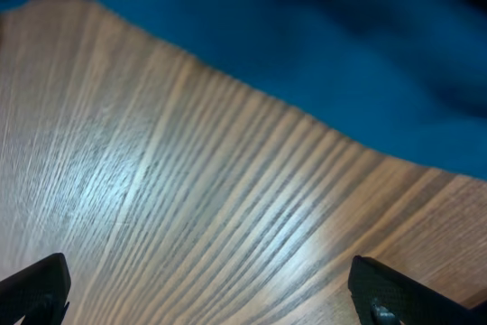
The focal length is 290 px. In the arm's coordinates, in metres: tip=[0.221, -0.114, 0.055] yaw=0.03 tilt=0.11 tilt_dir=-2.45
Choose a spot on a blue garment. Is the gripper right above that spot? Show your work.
Blue garment: at (390, 66)
Where the gripper would land: (226, 167)
Error right in the image ≈ 0.060 m
Error up in the image ≈ 0.056 m
Image right, in the arm's axes = (cos(yaw), sin(yaw)) = (cos(0.03), sin(0.03)) = (1.000, 0.030)
Image up, in the arm's axes = (-sin(yaw), cos(yaw)) = (-0.030, 1.000)
Move = error right × image right + error up × image up = 0.060 × (1.000, 0.030) + 0.056 × (-0.030, 1.000) = (0.058, 0.058) m
New position = tip + move = (0.221, -0.114) + (0.058, 0.058) = (0.279, -0.056) m
Length of the move = √(0.058² + 0.058²) = 0.082 m
Lined up (within 0.02 m)? 0.082 ≥ 0.02, so no
